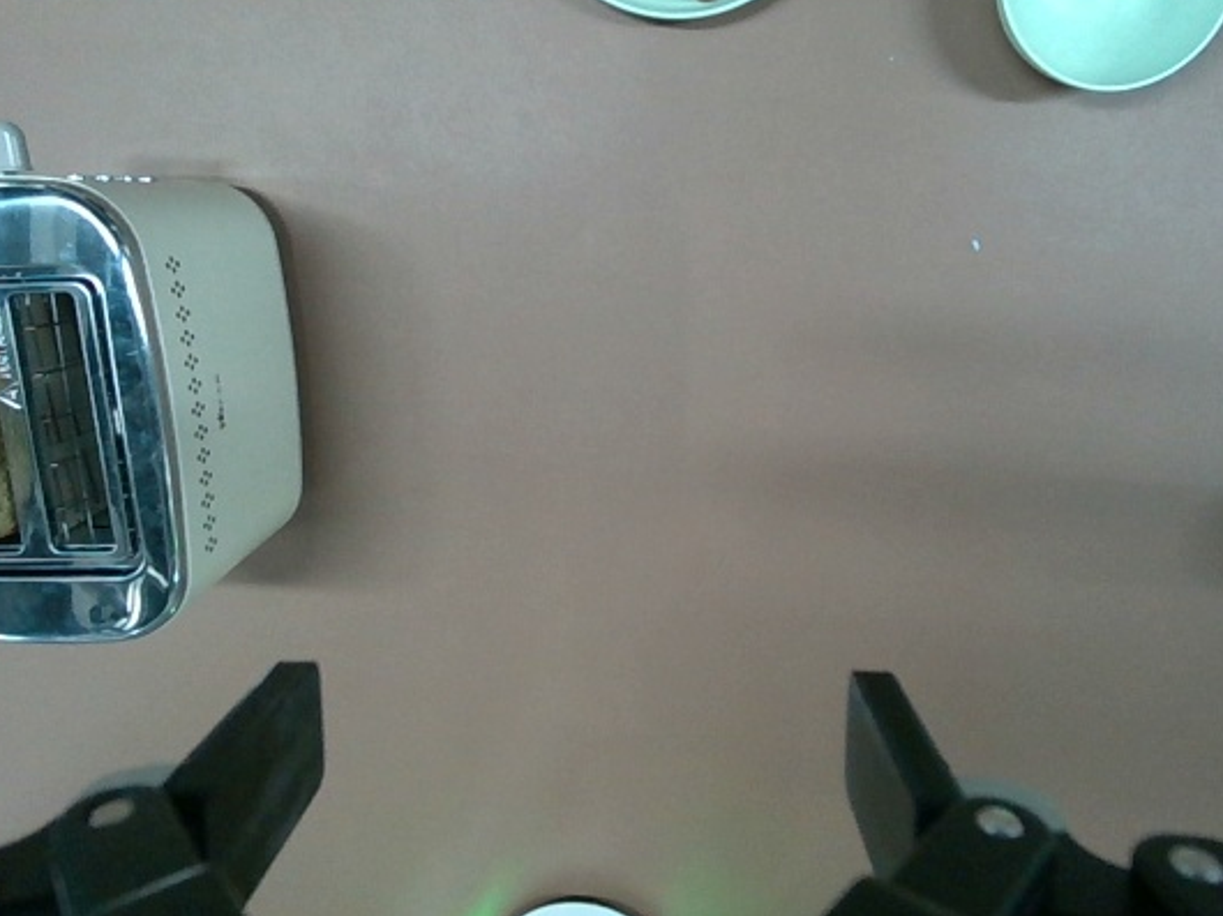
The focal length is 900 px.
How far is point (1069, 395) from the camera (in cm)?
61.0
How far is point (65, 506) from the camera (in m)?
0.491
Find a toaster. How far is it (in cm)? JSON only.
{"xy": [123, 296], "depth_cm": 45.0}
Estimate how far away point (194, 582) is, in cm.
50.5
